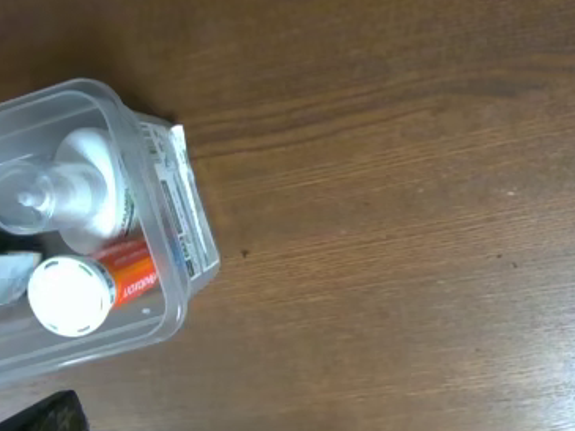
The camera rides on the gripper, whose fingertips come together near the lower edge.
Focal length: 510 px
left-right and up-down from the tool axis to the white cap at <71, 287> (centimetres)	10.7 left and 3.6 down
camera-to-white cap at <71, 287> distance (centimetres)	20.9
